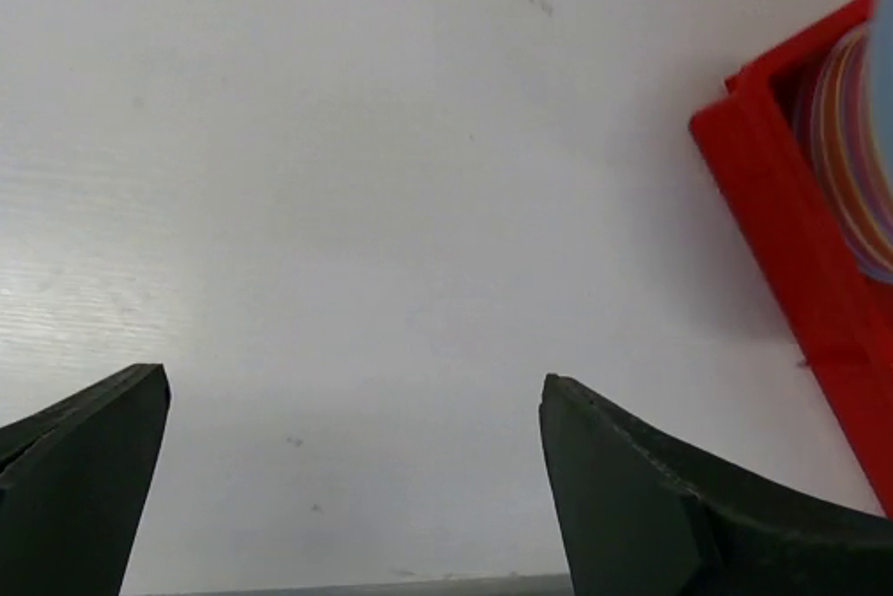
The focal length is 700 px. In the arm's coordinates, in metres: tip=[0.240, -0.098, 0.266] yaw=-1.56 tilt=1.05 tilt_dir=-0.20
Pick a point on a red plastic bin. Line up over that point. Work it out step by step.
Red plastic bin: at (870, 337)
Where the gripper would land: (217, 392)
Offset right in the picture: about 0.409 m
Offset up in the picture: about 0.037 m
Picture right, in the arm's axes = (cos(yaw), sin(yaw)) = (cos(-1.56), sin(-1.56)) = (0.011, -1.000)
Picture up, in the arm's axes = (-sin(yaw), cos(yaw)) = (1.000, 0.011)
Move = offset right * picture right + offset up * picture up = 0.409 * (0.011, -1.000) + 0.037 * (1.000, 0.011) = (0.041, -0.409) m
Goal = tip + move = (0.240, -0.098) + (0.041, -0.409) = (0.281, -0.507) m
Length of the move = sqrt(0.041^2 + (-0.409)^2) = 0.411 m
Lined up already (within 0.02 m)? 0.411 >= 0.02, so no
